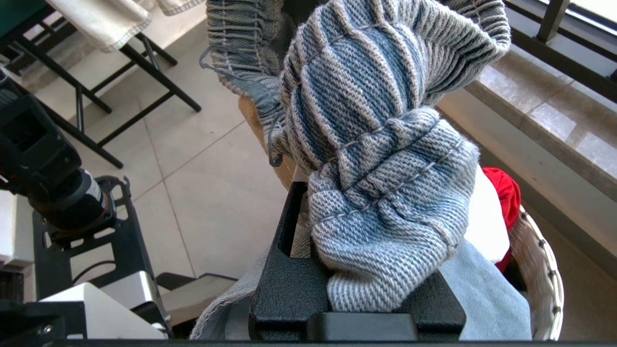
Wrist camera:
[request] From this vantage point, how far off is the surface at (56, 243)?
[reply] about 534 millimeters
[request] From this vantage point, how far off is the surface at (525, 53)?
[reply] about 644 millimeters
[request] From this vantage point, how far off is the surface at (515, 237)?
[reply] about 447 millimeters
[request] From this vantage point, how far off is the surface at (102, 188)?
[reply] about 544 millimeters
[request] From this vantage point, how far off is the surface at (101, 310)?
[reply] about 270 millimeters
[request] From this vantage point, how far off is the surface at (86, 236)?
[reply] about 532 millimeters
